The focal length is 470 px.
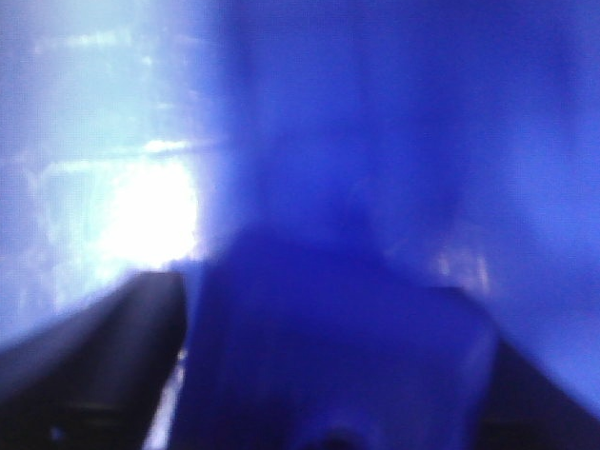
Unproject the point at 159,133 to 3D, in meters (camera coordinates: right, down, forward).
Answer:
(-0.037, -0.024, 0.123)

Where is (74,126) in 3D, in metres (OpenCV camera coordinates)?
(-0.059, -0.026, 0.121)

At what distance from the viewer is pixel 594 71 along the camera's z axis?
0.13 metres

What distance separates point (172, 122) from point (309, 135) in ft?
0.12

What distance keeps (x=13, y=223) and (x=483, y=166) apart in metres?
0.13

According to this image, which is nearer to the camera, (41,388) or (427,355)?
(41,388)

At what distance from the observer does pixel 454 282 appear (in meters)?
0.13

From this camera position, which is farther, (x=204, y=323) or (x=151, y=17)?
(x=151, y=17)

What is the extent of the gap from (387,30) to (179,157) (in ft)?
0.21

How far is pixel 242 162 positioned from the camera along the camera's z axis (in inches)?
4.93

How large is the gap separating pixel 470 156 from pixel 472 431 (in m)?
0.07

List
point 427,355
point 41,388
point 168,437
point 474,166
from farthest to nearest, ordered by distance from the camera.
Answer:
point 474,166
point 168,437
point 427,355
point 41,388

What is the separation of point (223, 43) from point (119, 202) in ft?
0.17

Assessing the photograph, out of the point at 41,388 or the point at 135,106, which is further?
the point at 135,106

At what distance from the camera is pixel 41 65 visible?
0.12m

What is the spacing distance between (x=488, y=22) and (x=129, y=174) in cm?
10.4

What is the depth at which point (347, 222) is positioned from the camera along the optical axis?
0.13 meters

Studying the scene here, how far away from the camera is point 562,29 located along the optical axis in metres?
0.13

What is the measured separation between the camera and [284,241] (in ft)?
0.42

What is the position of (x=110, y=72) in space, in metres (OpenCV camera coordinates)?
(-0.050, -0.040, 0.122)

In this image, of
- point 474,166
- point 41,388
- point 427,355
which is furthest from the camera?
point 474,166

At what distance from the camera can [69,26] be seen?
0.12m

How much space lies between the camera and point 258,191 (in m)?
0.13
